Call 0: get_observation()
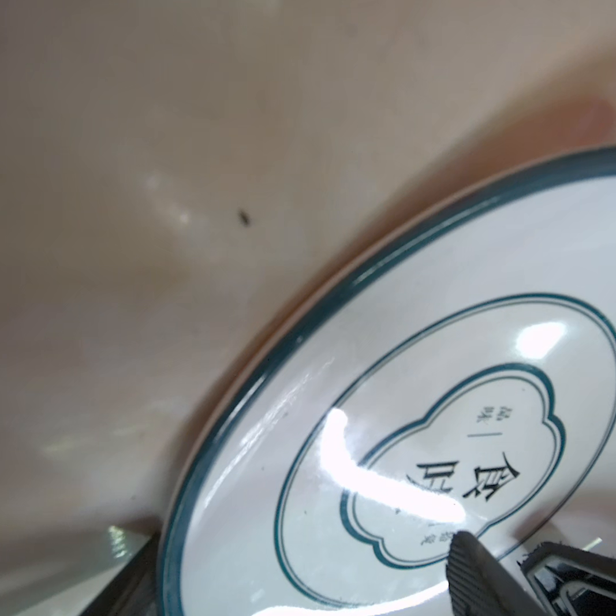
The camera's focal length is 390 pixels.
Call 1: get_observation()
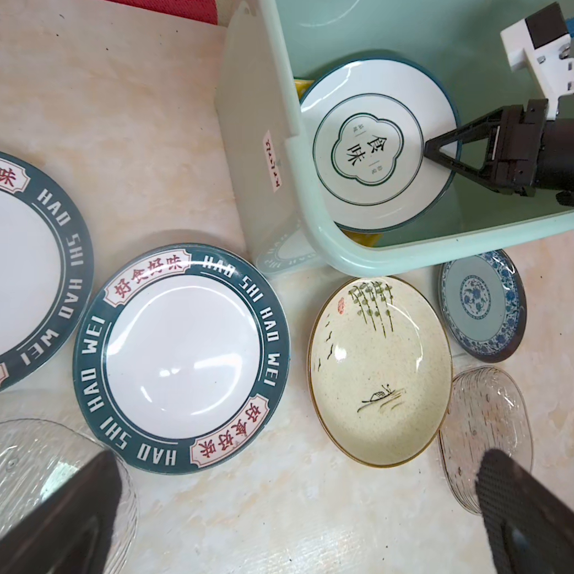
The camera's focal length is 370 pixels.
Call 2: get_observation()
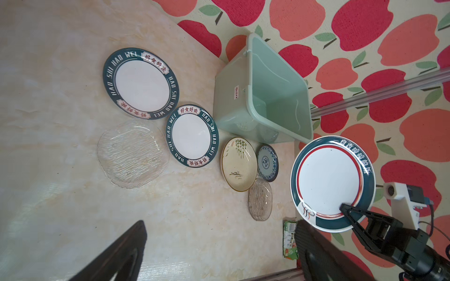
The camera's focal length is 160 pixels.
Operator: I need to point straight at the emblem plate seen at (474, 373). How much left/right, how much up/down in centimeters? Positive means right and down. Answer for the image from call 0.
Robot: +4, -4
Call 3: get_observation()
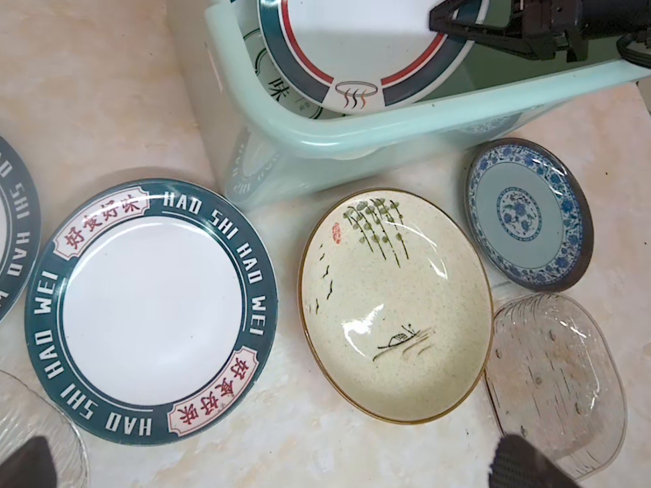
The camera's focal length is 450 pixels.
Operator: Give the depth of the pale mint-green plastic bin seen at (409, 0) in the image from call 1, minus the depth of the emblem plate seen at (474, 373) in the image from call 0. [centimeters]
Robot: 26
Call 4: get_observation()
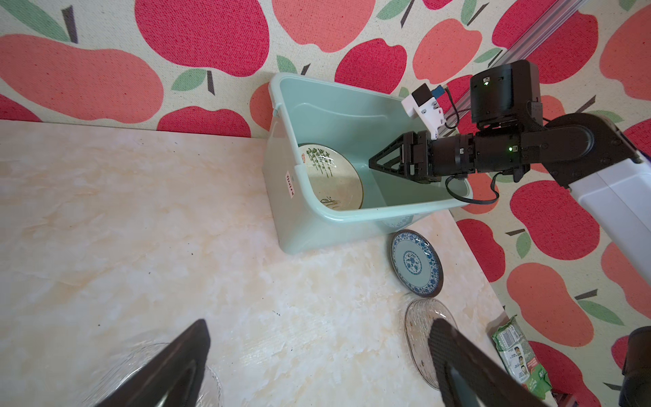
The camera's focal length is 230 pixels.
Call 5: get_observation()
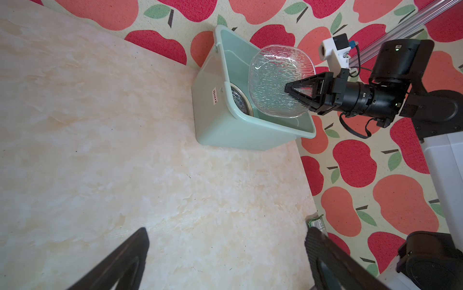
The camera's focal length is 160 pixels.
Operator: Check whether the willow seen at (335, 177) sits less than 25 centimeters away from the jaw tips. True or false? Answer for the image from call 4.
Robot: false
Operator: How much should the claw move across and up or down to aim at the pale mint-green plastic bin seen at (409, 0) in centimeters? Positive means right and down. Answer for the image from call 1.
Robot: +11, -13
